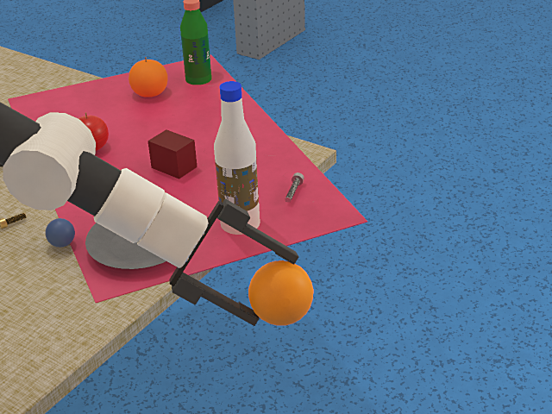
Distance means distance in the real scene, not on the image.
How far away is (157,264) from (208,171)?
27.5 cm

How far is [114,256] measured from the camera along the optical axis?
4.219 ft

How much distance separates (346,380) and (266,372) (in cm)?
18.6

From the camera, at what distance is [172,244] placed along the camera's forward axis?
0.971 metres

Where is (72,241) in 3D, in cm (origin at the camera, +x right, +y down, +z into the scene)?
(-30.1, 5.0, 131.3)

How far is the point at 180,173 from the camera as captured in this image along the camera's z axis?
146.2 centimetres

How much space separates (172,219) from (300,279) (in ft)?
0.519

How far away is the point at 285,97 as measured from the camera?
3.173 m

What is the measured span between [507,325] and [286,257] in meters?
1.294

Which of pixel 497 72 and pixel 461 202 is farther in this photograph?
pixel 497 72

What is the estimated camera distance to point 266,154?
151.8 centimetres

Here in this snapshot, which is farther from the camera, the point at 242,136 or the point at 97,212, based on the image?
the point at 242,136

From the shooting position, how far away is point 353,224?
1341mm

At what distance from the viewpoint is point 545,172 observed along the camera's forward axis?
8.893 ft

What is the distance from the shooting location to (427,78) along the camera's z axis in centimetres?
326.1

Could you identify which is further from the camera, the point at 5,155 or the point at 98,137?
the point at 98,137

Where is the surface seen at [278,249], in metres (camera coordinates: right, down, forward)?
(0.002, 0.048, 1.001)
